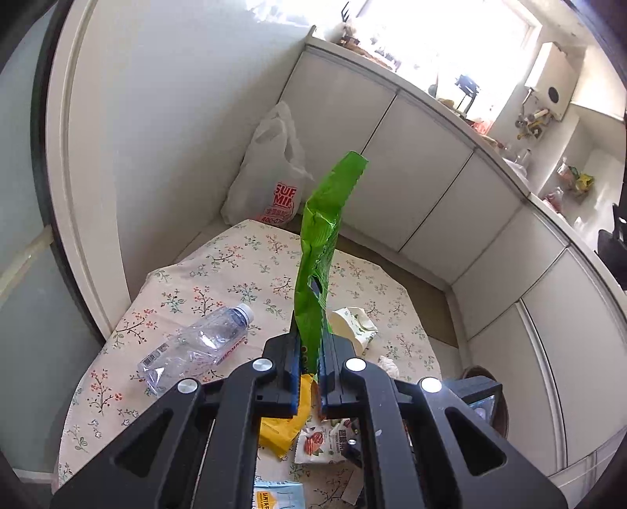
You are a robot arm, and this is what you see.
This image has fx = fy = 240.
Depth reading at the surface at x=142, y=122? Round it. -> around 11 in
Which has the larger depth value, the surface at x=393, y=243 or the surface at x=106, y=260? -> the surface at x=393, y=243
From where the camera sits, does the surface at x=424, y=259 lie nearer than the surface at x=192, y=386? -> no
